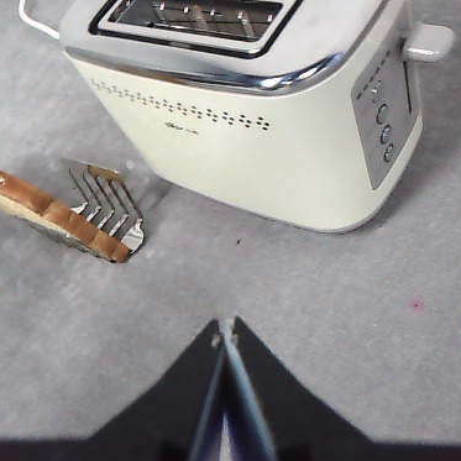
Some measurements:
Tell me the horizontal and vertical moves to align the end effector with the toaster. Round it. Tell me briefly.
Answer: 1 inch right and 2 inches up in the tool frame.
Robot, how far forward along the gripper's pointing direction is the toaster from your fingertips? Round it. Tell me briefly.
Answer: Around 10 inches to go.
